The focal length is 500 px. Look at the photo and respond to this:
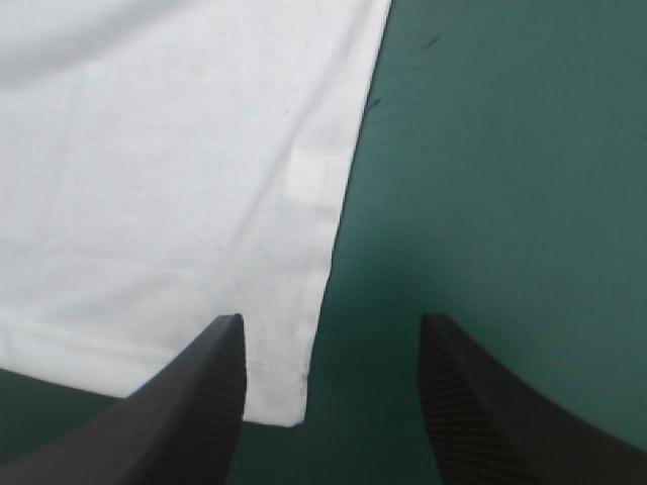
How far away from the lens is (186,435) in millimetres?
78

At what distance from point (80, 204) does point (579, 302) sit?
0.201 m

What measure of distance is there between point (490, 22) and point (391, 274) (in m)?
0.105

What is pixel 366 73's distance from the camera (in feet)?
0.653

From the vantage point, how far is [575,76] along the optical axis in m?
0.191

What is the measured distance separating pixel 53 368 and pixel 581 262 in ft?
0.699

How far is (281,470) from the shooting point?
0.636ft

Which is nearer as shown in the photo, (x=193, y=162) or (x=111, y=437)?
(x=111, y=437)

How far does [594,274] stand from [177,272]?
16.1 cm

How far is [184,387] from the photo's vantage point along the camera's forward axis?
0.085 m

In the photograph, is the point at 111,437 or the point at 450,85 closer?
the point at 111,437

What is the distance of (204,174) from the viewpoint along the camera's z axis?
0.676 feet

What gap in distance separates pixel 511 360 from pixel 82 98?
203 mm

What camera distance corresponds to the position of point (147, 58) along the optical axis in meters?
0.212

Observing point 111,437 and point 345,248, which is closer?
point 111,437

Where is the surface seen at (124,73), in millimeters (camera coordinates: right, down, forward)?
(-83, -62, 213)

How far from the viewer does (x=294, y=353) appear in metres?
0.196

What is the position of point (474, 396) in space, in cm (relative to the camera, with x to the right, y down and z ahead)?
(2.5, 2.9, 8.3)

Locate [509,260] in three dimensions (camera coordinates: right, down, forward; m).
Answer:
(0.070, 0.015, 0.189)

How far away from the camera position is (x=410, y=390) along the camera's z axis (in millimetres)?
190

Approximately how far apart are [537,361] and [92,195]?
7.39 inches
